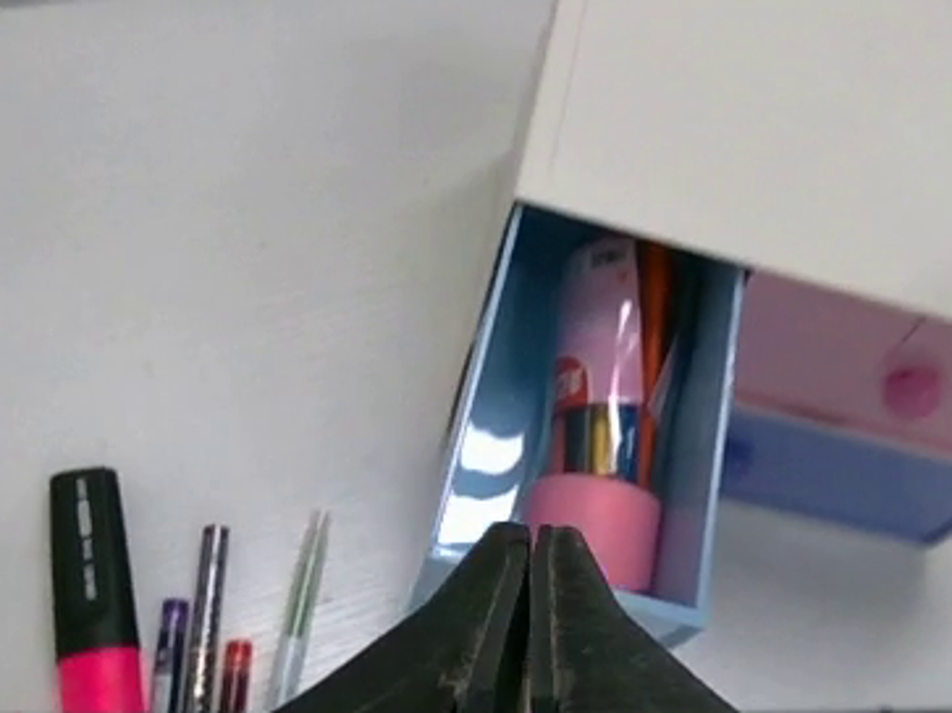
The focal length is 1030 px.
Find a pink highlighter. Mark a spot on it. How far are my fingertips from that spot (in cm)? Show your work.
Where the fingertips would meet: pixel (533, 543), depth ≈ 14.9 cm
Pink highlighter: pixel (98, 640), depth ≈ 35.5 cm
Ahead = object depth − fingertip depth = 35.5 − 14.9 = 20.6 cm
Right of the fingertips ≈ -15.9 cm
Down from the fingertips ≈ 5.7 cm
Distance = √(ahead² + right² + down²) = √(20.6² + (-15.9)² + 5.7²) = 26.6 cm
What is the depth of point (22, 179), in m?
0.446
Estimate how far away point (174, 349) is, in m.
0.426
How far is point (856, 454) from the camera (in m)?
0.412
